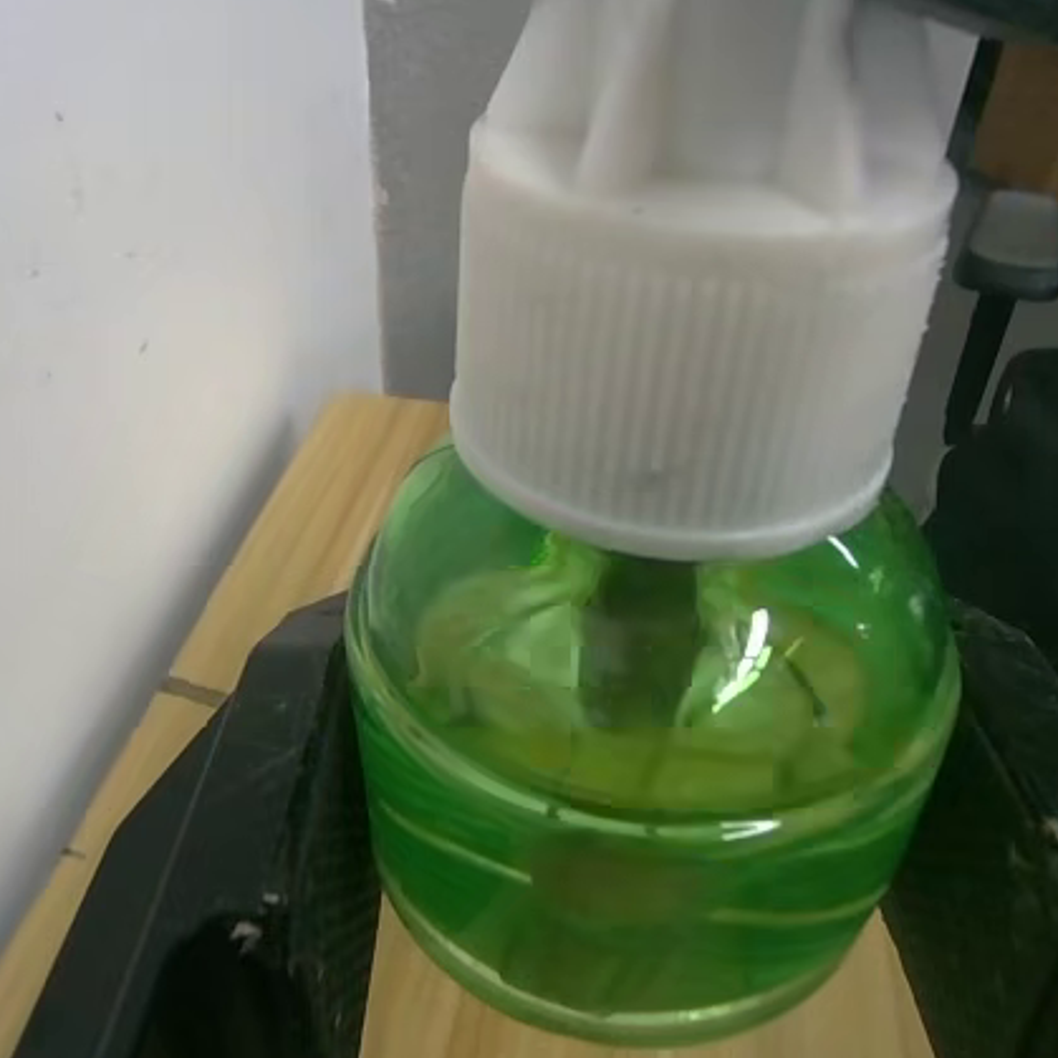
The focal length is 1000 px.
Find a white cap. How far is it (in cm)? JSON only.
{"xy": [713, 185], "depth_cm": 5.3}
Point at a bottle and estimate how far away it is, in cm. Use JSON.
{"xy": [571, 791], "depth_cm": 6.0}
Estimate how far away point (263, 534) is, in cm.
46.0
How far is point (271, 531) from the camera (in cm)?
46.2
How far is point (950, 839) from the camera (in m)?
0.069
